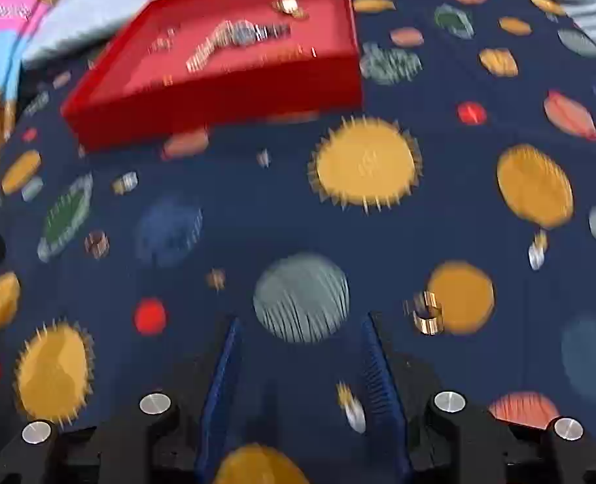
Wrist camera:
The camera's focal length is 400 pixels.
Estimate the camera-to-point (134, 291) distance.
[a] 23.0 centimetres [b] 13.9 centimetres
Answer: [a]
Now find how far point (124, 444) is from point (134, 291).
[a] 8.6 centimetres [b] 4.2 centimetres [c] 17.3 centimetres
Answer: [c]
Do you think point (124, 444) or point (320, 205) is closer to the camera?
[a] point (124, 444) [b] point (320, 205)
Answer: [a]
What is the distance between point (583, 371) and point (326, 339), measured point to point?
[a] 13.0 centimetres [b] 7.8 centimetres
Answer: [a]
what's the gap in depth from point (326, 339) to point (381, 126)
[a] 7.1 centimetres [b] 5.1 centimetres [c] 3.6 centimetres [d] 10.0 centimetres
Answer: [a]
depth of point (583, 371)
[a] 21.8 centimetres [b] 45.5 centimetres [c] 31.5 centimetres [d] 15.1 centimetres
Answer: [d]
